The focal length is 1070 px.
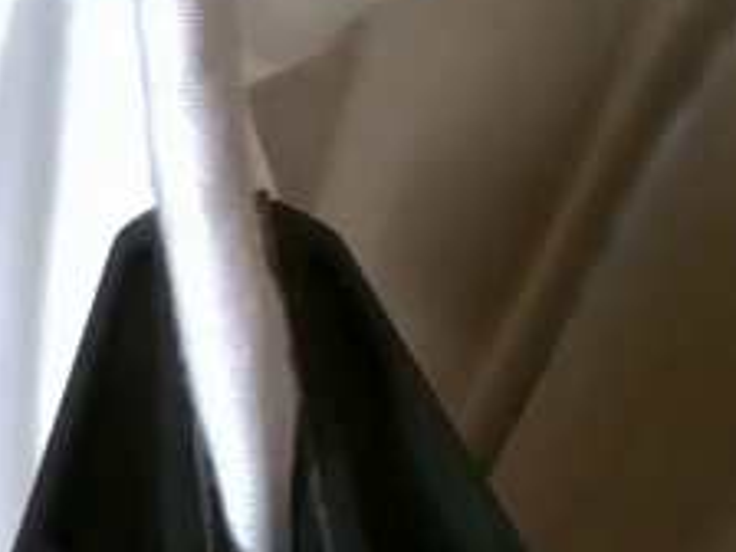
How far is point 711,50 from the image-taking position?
0.679 meters

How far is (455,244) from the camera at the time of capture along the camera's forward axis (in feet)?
3.098

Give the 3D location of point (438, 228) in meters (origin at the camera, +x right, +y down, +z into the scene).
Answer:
(0.056, -0.043, 0.958)

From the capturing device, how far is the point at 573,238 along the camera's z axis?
0.799 meters

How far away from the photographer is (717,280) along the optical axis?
732mm

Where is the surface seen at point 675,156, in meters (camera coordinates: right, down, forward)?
(0.189, -0.077, 0.725)

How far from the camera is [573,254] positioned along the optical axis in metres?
0.808

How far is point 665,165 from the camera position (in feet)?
2.397

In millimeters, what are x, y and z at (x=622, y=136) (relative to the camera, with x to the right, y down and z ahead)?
(160, -92, 737)

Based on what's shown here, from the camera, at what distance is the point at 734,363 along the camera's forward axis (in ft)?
2.413

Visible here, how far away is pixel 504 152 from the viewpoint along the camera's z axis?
860 millimetres

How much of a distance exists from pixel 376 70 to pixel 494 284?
0.720 ft

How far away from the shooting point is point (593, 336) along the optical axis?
0.845 meters
